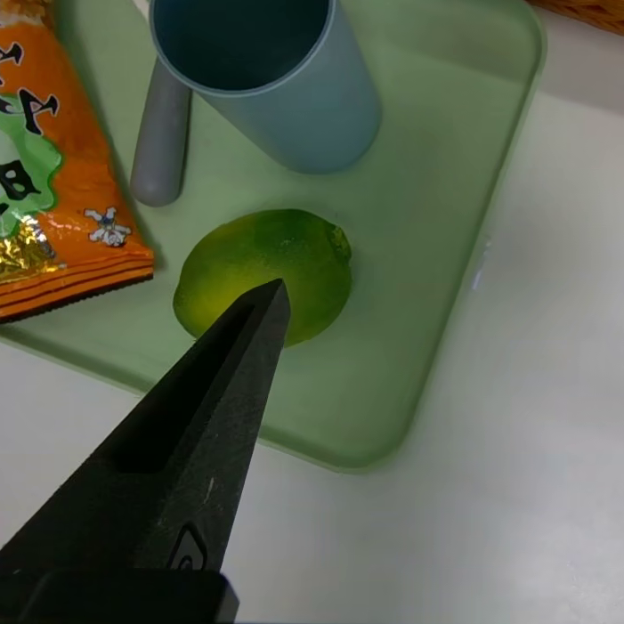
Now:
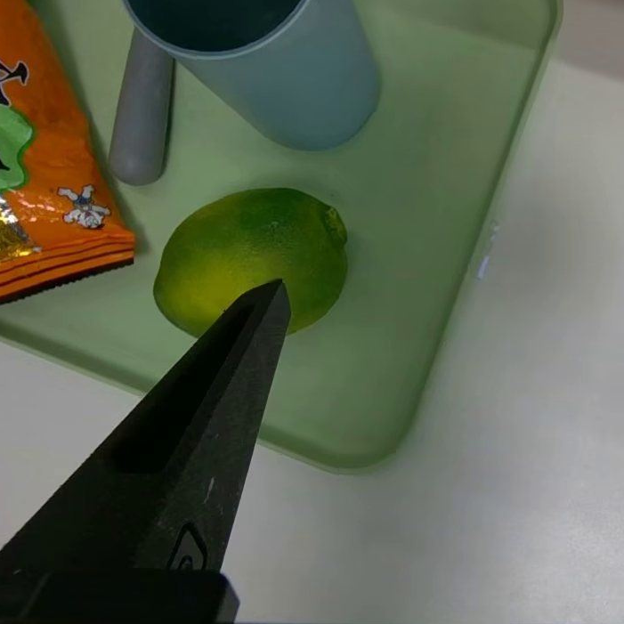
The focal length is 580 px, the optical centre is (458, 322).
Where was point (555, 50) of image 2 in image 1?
[540, 83]
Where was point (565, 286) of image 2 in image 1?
[552, 298]
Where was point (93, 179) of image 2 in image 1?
[116, 201]
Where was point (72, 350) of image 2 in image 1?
[92, 360]
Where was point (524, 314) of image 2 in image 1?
[515, 324]
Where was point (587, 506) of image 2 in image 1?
[574, 503]
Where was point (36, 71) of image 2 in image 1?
[65, 103]
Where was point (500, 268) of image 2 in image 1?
[492, 282]
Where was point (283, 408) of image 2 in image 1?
[288, 411]
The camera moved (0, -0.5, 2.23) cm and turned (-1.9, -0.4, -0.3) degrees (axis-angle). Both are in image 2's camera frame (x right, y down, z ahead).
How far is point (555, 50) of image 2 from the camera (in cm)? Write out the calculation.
In image 1: (540, 83)
Lens distortion: small
Without the rotation = (540, 83) rotated by (1.9, 0.4, 0.3) degrees = (547, 60)
Disparity in y = 60 - 50 = 10 px
Pixels from centre = 60 - 322 = -262 px
Depth = (focal length * move down - pixels from centre * move ahead) / disparity = (580 * (-0.5) - (-262) * 2.23) / 10 = (-290 - (-584.26)) / 10 = 294.26 / 10 = 29.4 cm
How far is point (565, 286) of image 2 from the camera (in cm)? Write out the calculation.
In image 1: (552, 298)
Lens distortion: small
Without the rotation = (552, 298) rotated by (1.9, 0.4, 0.3) degrees = (557, 279)
Disparity in x = 557 - 565 = -8 px, too small to triangulate
Depth by eye: about 28.1 cm
